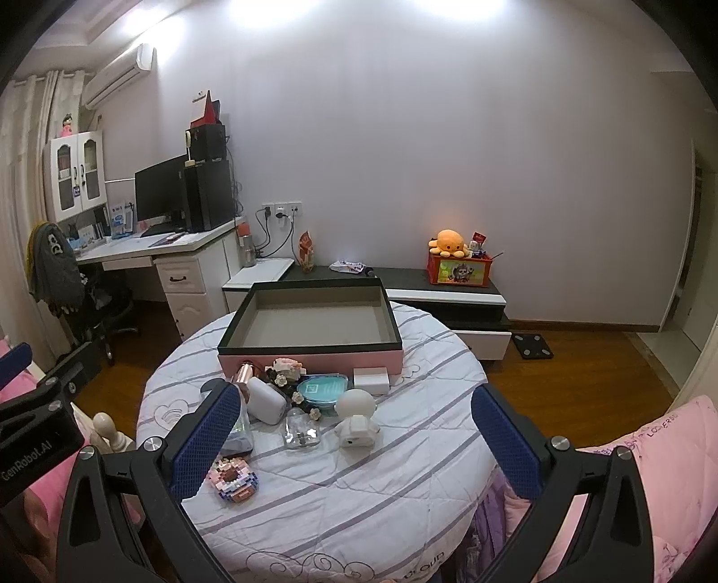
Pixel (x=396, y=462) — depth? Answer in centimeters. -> Somewhere near 28.3cm.
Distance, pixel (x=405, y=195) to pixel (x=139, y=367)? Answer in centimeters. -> It comes to 195.1cm.
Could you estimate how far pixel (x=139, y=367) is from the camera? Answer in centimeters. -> Roughly 136.9cm from the viewpoint.
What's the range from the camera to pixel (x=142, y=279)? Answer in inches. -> 73.9in.
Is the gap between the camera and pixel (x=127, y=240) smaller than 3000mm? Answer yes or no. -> Yes.
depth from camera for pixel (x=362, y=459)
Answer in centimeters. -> Maybe 28.8cm.
